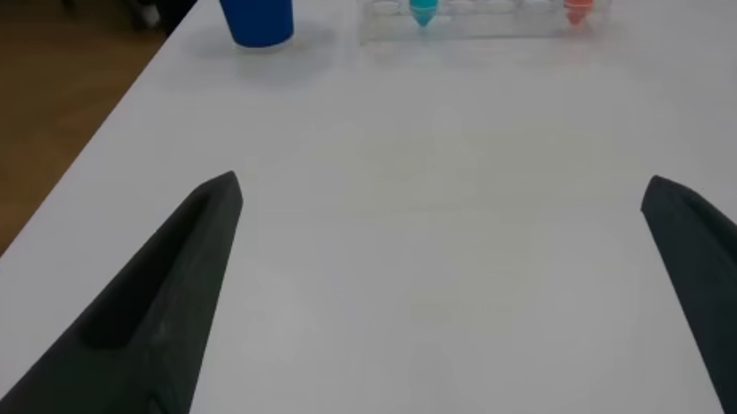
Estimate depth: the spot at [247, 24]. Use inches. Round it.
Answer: 19 inches.
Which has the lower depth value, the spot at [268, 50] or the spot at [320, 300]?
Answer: The spot at [320, 300].
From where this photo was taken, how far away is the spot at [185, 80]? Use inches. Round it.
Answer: 18 inches.
